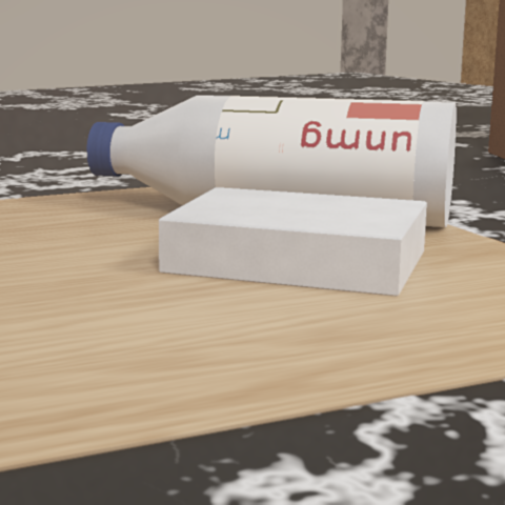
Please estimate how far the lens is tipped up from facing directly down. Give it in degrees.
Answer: 75
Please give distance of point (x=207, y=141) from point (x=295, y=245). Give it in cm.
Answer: 12.1
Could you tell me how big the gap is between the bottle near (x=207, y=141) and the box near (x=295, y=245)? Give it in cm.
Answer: 2.2
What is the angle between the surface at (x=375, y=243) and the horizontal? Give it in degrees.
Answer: 89
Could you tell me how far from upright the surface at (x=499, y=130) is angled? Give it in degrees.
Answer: 0
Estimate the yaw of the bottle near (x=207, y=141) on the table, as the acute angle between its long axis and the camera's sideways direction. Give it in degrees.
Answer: 14
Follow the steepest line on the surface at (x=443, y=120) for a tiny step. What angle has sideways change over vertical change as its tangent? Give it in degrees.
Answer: 53
